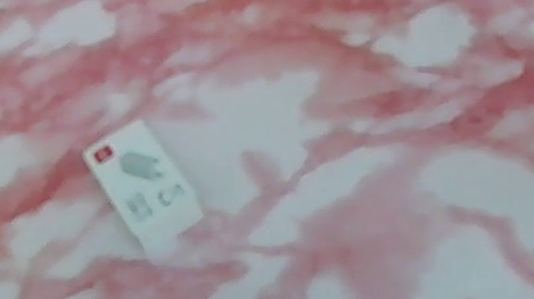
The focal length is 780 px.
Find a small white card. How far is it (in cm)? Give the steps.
Location: (142, 181)
Opposite edges: (114, 206), (174, 164)
Apparent size = sqrt((174 - 114)^2 + (206 - 164)^2) = 73 px
Physical size ≈ 3.0 cm
Depth = focal length * physical size / apparent size = 780 * 3.0 / 73 = 32.1 cm
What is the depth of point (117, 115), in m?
0.345
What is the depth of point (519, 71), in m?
0.350
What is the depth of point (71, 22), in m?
0.387
